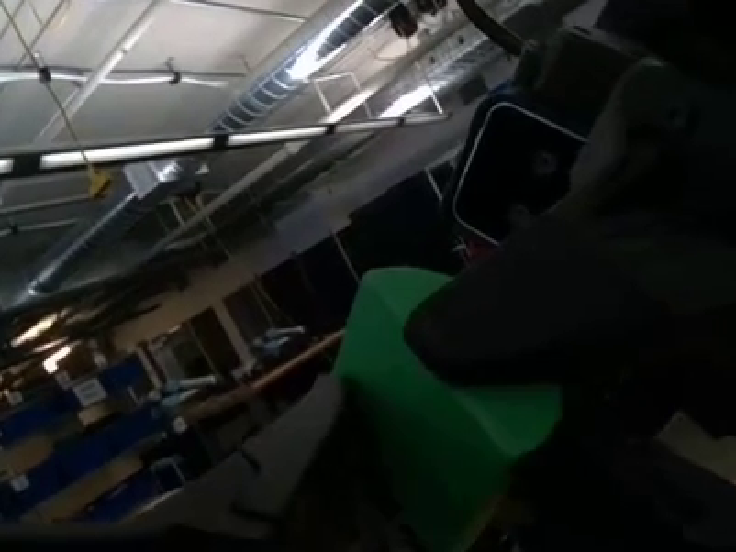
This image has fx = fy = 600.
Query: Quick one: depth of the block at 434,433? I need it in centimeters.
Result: approx. 8.6 cm
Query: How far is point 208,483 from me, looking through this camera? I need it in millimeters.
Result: approx. 65 mm
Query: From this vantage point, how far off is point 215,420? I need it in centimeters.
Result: approx. 361.7 cm
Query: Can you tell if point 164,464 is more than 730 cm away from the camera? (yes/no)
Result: no
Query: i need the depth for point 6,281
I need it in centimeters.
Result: approx. 467.2 cm
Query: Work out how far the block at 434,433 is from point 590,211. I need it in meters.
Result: approx. 0.046 m
